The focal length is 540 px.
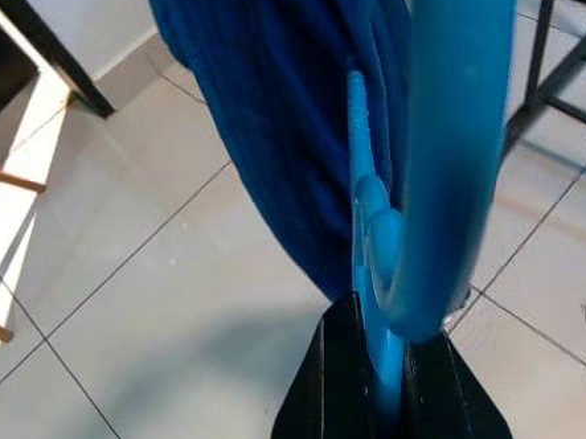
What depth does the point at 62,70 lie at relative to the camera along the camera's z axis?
1.19m

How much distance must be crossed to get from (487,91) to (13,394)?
1.12 metres

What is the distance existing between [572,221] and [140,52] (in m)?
0.99

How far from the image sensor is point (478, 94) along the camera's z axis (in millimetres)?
72

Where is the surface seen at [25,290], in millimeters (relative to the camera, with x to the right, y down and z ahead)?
(-538, 144, 1111)

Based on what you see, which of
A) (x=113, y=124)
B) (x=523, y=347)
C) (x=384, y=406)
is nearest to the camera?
(x=384, y=406)

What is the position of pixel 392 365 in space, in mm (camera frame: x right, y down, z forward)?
(14, 20, 71)

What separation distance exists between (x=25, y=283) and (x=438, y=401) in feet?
3.93

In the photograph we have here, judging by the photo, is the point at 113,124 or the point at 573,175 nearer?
the point at 573,175

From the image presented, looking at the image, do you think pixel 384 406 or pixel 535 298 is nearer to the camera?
pixel 384 406

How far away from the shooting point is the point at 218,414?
86.2 cm

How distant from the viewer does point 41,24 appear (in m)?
1.11

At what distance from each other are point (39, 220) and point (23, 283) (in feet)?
0.49

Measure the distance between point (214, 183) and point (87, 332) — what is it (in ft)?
1.23

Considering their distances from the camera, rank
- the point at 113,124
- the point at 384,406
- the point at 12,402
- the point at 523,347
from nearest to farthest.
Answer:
1. the point at 384,406
2. the point at 523,347
3. the point at 12,402
4. the point at 113,124

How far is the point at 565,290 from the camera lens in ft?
2.64

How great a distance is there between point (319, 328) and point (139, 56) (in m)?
1.31

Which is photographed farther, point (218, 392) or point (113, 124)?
point (113, 124)

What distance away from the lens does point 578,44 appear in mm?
876

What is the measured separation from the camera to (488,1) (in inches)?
2.81

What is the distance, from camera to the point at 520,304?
813 mm

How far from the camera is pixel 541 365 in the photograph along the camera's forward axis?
76.2cm

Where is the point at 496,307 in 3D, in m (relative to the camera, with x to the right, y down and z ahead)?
(0.321, 0.139, 0.821)
